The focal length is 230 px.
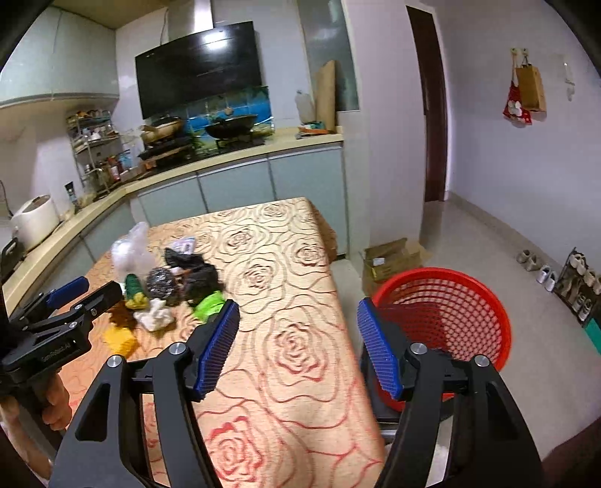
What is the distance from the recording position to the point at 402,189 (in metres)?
0.969

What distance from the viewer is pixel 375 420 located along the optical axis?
0.157m

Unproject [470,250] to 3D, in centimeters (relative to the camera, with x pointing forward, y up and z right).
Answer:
(130.8, -3.1, 122.0)

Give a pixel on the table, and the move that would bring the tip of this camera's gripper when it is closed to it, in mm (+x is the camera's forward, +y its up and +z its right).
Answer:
[286,262], offset (251, 10, -22)

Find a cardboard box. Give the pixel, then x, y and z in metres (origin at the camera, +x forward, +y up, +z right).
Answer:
[390, 259], at (1.056, -0.063, 0.445)

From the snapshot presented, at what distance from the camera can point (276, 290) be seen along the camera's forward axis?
327mm

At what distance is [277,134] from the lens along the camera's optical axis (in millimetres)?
1366

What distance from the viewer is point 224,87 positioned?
1176 mm

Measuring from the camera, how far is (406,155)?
888 millimetres

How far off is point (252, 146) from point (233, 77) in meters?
0.609

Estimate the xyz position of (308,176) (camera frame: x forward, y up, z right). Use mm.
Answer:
(1136, 354, 53)

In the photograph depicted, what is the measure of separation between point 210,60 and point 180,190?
91.1 centimetres

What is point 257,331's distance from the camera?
0.874 feet

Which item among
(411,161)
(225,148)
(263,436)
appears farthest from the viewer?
(225,148)

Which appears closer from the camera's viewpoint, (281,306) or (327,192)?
(281,306)

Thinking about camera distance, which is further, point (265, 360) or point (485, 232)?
point (485, 232)

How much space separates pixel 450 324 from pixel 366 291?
823 millimetres

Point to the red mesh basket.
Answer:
(451, 311)

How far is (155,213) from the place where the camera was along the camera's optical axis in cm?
106.3

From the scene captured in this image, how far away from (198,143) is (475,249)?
211.9 cm
